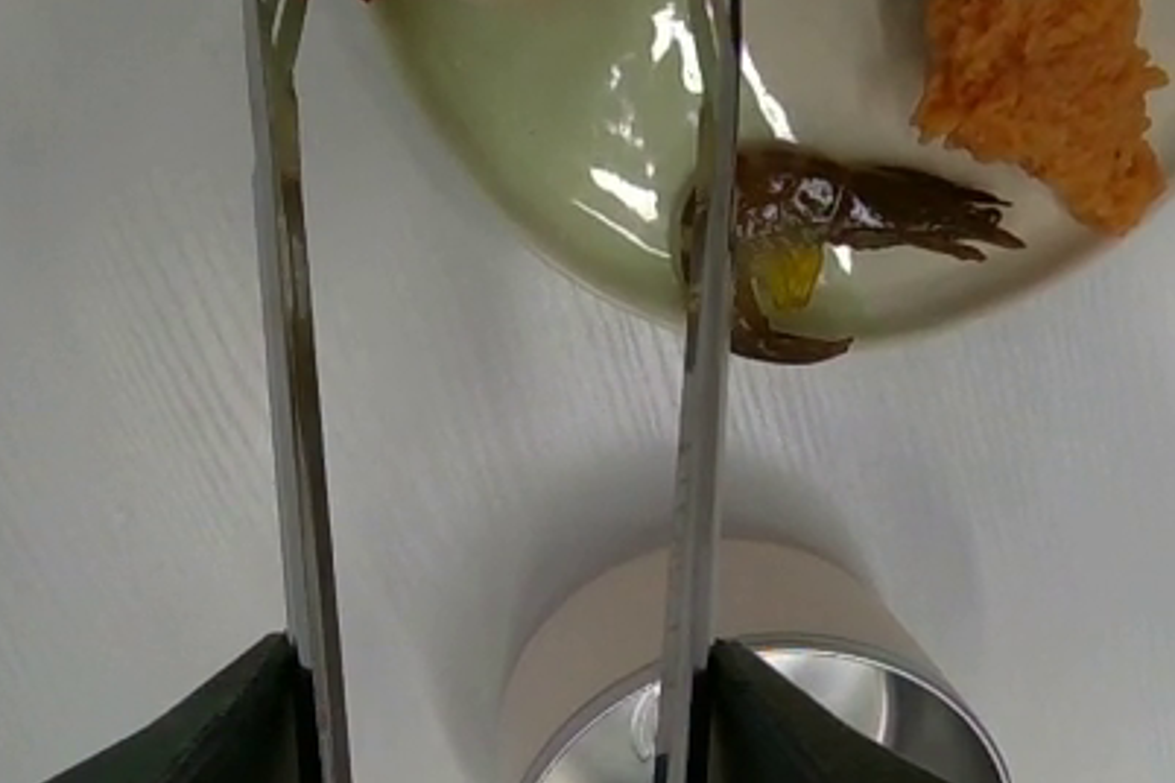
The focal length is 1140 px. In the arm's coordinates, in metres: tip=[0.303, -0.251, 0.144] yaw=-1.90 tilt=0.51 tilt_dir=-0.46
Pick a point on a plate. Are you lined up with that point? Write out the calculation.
Plate: pixel (562, 103)
Going straight down, the gripper lands at: (476, 399)
Error right in the image: about 0.018 m
Error up in the image: about 0.067 m
Image right, in the arm's axes = (cos(yaw), sin(yaw)) = (cos(-1.90), sin(-1.90)) = (-0.323, -0.946)
Image up, in the arm's axes = (-sin(yaw), cos(yaw)) = (0.946, -0.323)
Move = error right * image right + error up * image up = 0.018 * (-0.323, -0.946) + 0.067 * (0.946, -0.323) = (0.058, -0.039) m
New position = tip + move = (0.303, -0.251) + (0.058, -0.039) = (0.361, -0.290) m
Distance to move = sqrt(0.058^2 + (-0.039)^2) = 0.070 m
Lined up (within 0.02 m)? 0.070 >= 0.02, so no
